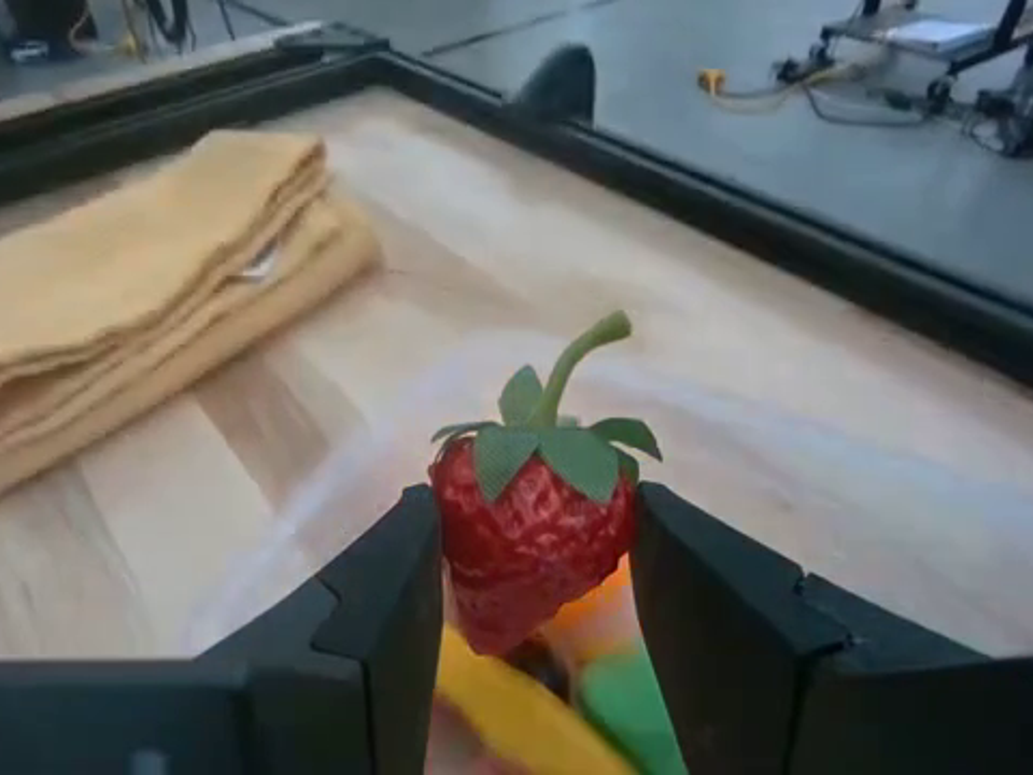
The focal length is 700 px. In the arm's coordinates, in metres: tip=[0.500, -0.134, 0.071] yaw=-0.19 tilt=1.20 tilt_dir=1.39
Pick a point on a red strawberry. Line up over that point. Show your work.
Red strawberry: at (530, 506)
Where the gripper would land: (535, 511)
Gap right in the picture ≈ -0.001 m
Gap up in the picture ≈ -0.006 m
Picture right, in the arm's axes = (cos(yaw), sin(yaw)) = (cos(-0.19), sin(-0.19)) = (0.982, -0.189)
Picture up, in the arm's axes = (-sin(yaw), cos(yaw)) = (0.189, 0.982)
Move = gap right × picture right + gap up × picture up = -0.001 × (0.982, -0.189) + (-0.006) × (0.189, 0.982) = (-0.002, -0.006) m
New position = tip + move = (0.500, -0.134) + (-0.002, -0.006) = (0.498, -0.140) m
Distance to move = √((-0.002)² + (-0.006)²) = 0.006 m
Lined up to begin with (within 0.02 m)? 0.006 < 0.02, so yes
